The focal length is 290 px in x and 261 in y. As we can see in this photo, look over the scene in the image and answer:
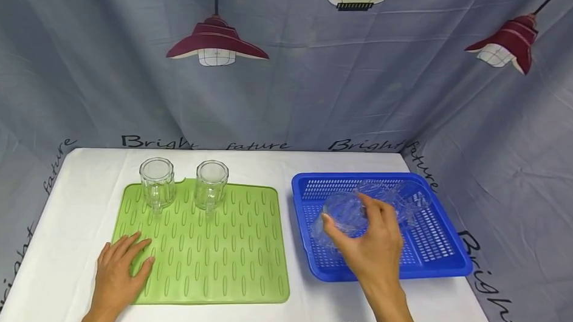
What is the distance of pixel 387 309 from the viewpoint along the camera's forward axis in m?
0.455

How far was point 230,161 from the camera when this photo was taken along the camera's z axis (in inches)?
33.47

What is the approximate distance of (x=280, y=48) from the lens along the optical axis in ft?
1.782

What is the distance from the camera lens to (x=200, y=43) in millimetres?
516

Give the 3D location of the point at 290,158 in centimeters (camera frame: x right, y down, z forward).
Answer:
(1.0, -0.9, 90.6)

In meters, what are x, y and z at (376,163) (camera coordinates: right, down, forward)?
(0.269, 0.005, 0.944)

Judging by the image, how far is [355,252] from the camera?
0.487 m

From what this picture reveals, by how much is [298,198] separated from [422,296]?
0.371 metres

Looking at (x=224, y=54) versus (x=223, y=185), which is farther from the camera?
(x=223, y=185)

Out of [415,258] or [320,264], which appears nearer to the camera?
[320,264]

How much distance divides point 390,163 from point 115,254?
80.3 cm

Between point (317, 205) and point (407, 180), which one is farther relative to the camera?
point (407, 180)

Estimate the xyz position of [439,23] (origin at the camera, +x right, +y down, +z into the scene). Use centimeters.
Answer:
(28.2, -28.7, 58.0)

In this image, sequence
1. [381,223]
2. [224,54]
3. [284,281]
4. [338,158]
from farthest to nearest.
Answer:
[338,158]
[284,281]
[224,54]
[381,223]

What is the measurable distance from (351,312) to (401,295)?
0.751ft

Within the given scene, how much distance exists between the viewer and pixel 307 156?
934 mm

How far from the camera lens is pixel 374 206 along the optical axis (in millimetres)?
517

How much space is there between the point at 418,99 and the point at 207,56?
529mm

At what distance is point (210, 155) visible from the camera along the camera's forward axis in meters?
0.836

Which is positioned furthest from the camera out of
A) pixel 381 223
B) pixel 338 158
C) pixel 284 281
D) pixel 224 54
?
pixel 338 158

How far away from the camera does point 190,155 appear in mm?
817

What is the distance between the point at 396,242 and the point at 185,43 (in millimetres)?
519

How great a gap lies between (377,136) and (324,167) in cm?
18.0
